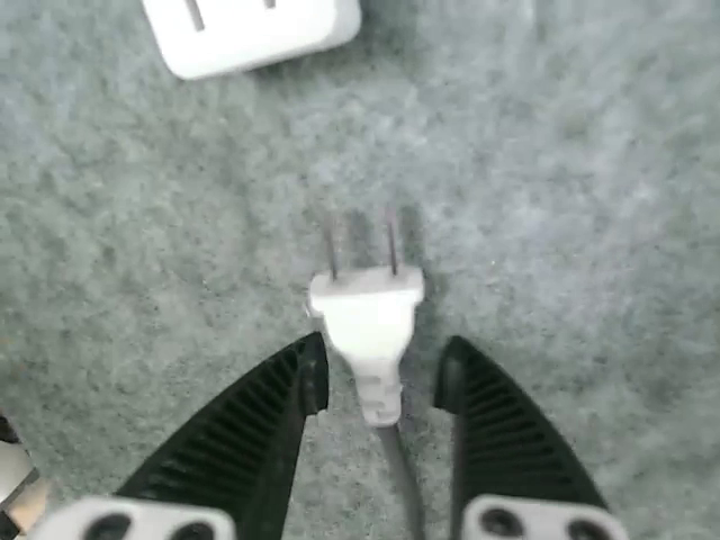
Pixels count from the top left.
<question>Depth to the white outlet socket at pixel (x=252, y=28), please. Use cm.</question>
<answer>7.7 centimetres.</answer>
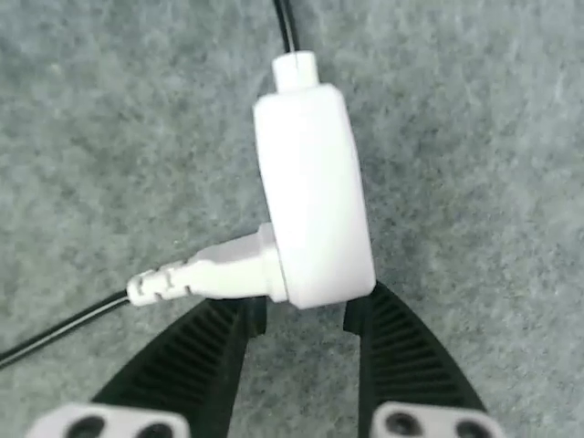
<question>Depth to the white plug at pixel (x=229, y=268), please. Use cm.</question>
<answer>9.9 centimetres.</answer>
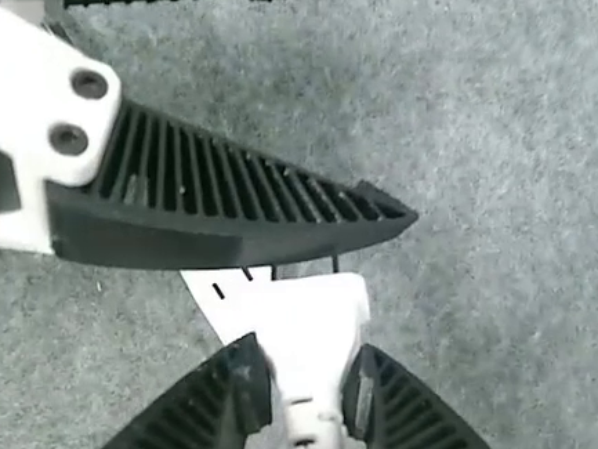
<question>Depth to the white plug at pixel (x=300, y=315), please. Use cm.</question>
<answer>11.9 centimetres.</answer>
